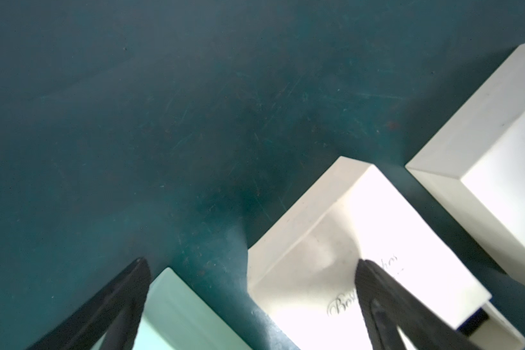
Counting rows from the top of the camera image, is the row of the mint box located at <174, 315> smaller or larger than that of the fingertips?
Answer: larger
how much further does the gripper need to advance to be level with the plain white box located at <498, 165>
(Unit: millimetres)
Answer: 16 millimetres
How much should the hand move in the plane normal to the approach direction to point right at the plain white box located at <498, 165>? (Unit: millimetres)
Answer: 103 millimetres right / 42 millimetres up
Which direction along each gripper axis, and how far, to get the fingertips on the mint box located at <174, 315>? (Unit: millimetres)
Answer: 40 millimetres left / 28 millimetres down / 1 millimetre back
